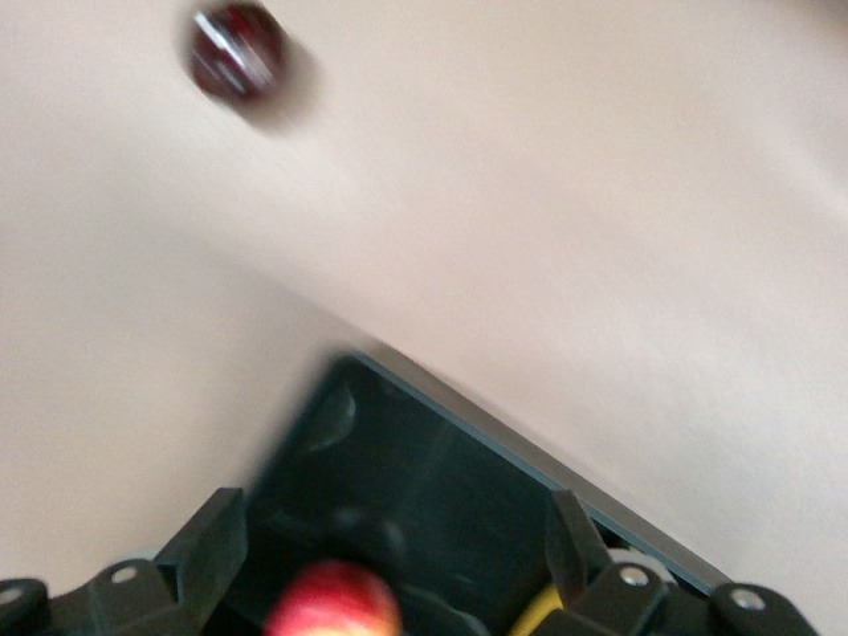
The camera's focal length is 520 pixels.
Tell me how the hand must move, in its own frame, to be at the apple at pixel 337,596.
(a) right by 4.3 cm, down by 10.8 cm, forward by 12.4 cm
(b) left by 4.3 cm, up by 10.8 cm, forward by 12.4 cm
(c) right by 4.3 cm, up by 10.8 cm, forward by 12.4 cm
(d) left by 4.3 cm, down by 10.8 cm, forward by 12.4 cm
(d)
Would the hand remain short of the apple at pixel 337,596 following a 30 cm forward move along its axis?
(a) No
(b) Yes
(a)
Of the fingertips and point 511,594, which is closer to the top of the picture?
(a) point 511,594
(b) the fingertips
(b)
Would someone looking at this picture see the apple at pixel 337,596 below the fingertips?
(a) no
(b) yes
(b)
